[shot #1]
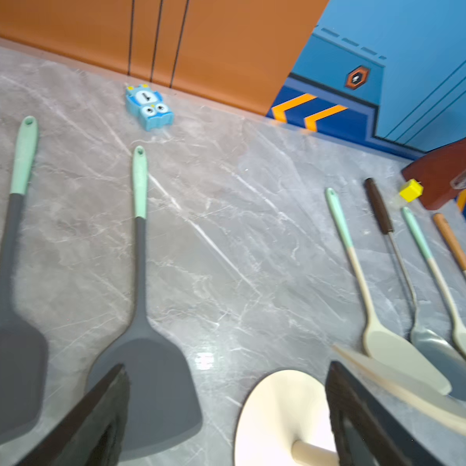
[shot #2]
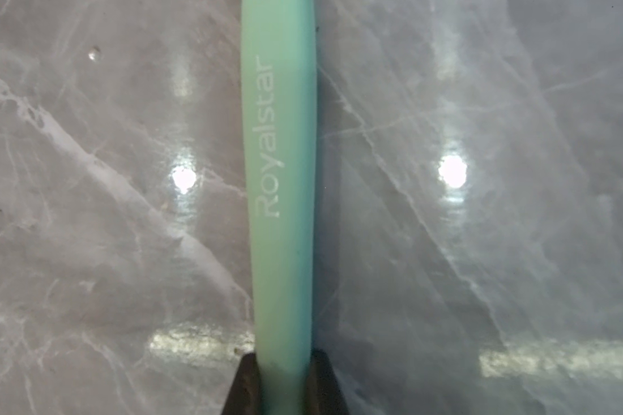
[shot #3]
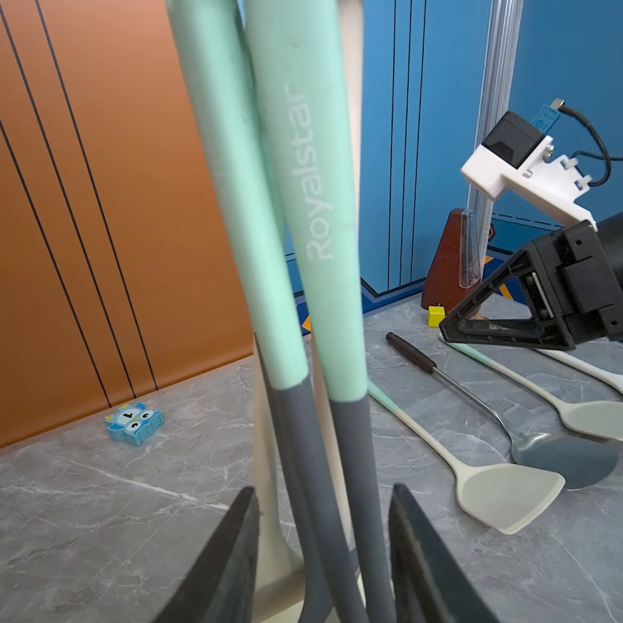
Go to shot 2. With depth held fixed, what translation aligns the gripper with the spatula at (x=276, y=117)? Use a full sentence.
The lateral and vertical move bringing the gripper in line with the spatula at (x=276, y=117) is 0.3 centimetres to the left and 5.7 centimetres up.

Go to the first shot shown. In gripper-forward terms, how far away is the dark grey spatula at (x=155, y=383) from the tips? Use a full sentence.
The approach depth from the fingertips to the dark grey spatula at (x=155, y=383) is about 8.6 centimetres.

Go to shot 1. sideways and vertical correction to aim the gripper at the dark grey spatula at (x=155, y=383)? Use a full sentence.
Centering the claw on the dark grey spatula at (x=155, y=383) means moving it 6.6 centimetres to the left and 13.0 centimetres down.

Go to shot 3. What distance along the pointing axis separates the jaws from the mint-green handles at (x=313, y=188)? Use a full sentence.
The gripper's remaining advance to be level with the mint-green handles at (x=313, y=188) is 1.1 centimetres.

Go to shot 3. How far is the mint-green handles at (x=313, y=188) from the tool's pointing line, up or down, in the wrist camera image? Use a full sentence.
In the tool frame, the up-or-down offset from the tool line to the mint-green handles at (x=313, y=188) is 7.6 centimetres up.

